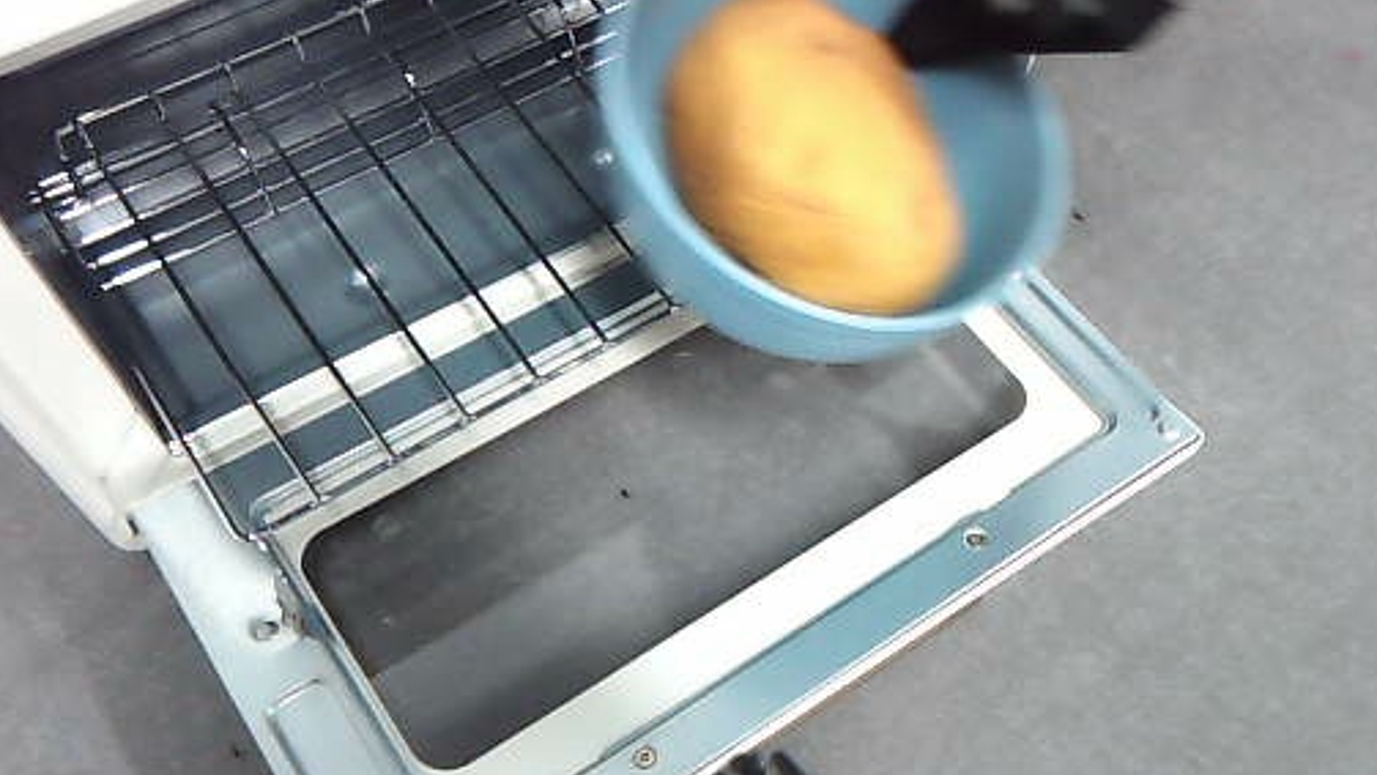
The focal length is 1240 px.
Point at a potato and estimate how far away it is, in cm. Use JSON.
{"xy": [808, 165], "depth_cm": 33.2}
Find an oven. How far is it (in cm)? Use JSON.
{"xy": [425, 650], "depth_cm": 40.3}
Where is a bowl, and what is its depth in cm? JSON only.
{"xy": [992, 110], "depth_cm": 36.0}
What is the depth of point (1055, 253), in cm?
48.7
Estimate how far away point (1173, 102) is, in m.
0.525
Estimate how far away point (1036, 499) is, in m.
0.380
